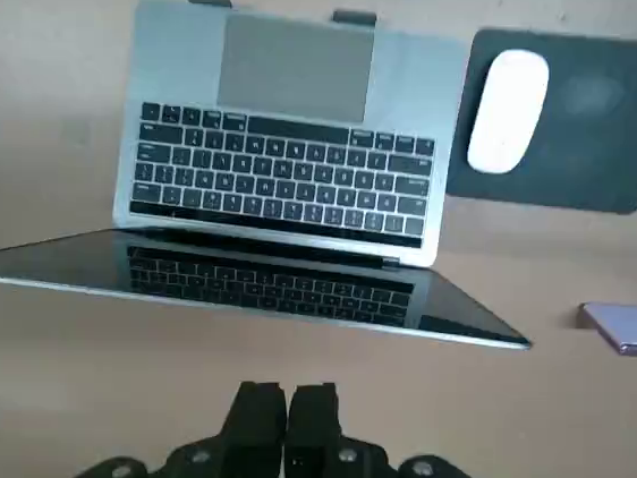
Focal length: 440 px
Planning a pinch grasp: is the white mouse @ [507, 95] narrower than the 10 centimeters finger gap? Yes.
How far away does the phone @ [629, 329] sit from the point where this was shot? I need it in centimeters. About 46.2 centimeters.
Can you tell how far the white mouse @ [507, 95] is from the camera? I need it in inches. About 16.2 inches.
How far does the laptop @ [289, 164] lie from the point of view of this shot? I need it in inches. About 15.9 inches.
